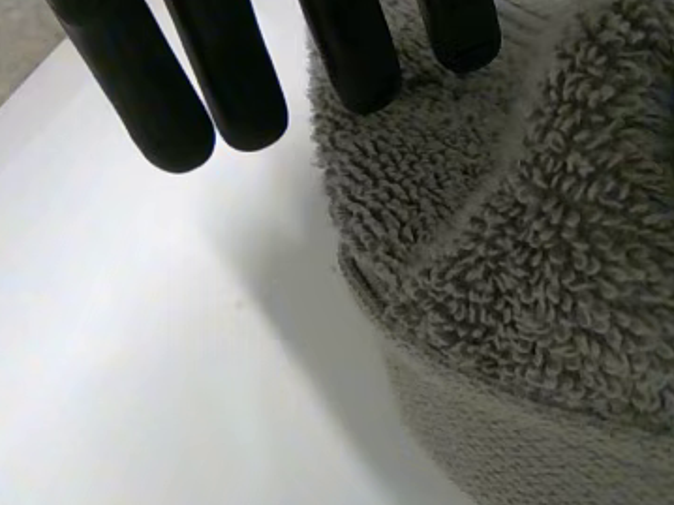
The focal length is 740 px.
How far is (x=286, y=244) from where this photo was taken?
0.608ft

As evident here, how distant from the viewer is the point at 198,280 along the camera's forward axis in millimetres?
204

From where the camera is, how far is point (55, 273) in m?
0.280

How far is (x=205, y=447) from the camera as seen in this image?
163 mm

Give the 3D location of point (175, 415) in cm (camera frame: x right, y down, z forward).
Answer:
(-3.7, 3.7, 17.7)

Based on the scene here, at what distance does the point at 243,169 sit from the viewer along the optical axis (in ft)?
0.736

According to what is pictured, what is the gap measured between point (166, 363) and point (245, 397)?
0.121 ft

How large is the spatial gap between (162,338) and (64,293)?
0.259 feet

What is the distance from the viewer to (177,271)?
216 mm

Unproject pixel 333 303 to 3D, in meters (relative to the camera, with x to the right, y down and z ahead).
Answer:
(0.000, 0.011, 0.160)

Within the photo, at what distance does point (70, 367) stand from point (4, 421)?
1.22 inches

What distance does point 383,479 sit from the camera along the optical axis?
0.418 ft

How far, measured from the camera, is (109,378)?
208 mm

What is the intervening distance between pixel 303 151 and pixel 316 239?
0.039 m

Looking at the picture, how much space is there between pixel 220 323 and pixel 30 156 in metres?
0.265

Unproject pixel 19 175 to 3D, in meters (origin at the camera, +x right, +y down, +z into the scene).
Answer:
(-0.164, -0.041, 0.395)

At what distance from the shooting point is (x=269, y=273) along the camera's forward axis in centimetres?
18.3
